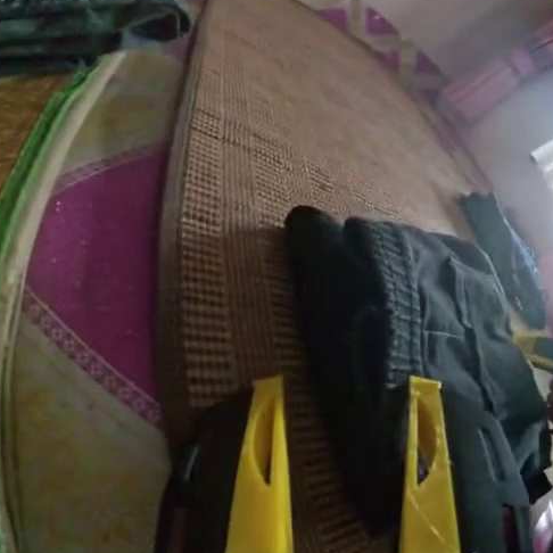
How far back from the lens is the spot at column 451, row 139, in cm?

134 centimeters

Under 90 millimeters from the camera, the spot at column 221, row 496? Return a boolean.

True

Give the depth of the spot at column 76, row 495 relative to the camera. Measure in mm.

113 millimeters

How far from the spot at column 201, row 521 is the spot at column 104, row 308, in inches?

6 inches

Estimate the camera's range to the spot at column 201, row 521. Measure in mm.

61 millimeters

